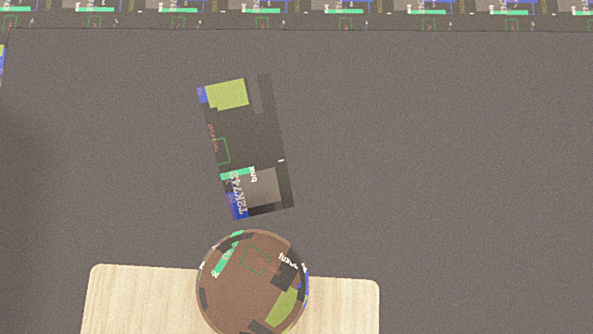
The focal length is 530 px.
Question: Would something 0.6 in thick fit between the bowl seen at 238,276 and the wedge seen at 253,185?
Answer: Yep

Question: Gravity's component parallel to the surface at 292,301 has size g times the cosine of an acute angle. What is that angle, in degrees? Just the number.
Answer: 47

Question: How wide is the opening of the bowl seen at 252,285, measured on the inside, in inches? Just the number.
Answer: 5.1

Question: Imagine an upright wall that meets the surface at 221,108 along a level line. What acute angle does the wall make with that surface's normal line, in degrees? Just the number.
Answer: 50

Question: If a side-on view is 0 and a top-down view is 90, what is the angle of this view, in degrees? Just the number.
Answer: 74

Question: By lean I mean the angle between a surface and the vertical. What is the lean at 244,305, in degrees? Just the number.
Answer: 90

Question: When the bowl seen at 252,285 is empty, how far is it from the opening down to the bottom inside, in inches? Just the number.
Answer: 1.2

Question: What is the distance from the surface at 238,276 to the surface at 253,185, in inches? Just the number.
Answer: 4.6

